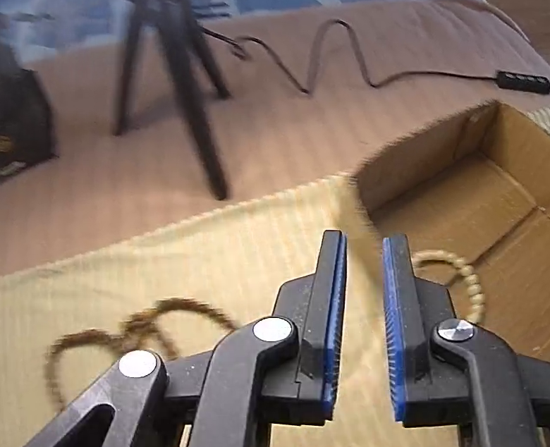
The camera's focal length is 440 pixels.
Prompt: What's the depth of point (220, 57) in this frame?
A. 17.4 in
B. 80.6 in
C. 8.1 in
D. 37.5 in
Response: A.

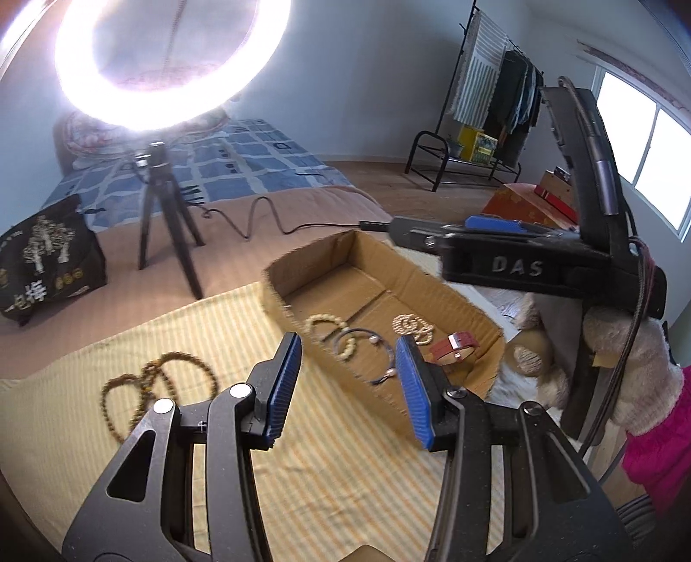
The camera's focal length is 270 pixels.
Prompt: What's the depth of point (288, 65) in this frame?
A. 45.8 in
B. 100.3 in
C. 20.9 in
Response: A.

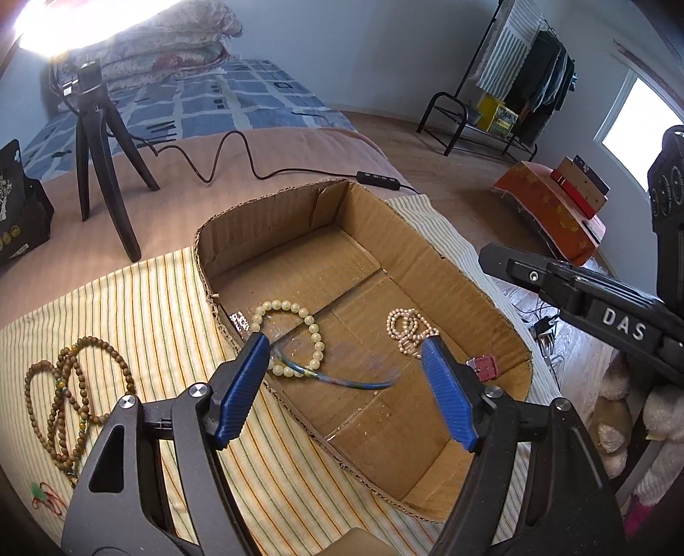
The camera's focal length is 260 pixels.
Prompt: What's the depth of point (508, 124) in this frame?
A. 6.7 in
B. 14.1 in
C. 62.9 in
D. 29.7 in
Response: C.

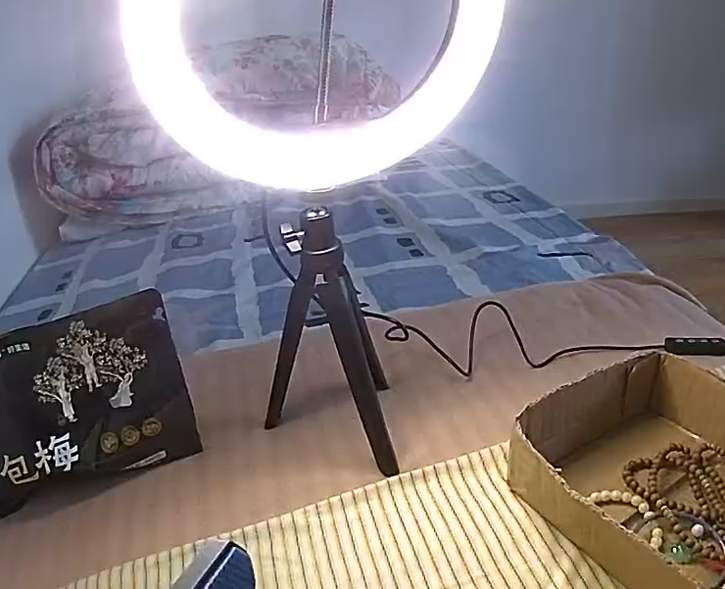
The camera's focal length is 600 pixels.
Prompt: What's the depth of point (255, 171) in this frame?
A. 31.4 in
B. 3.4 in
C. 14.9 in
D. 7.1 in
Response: C.

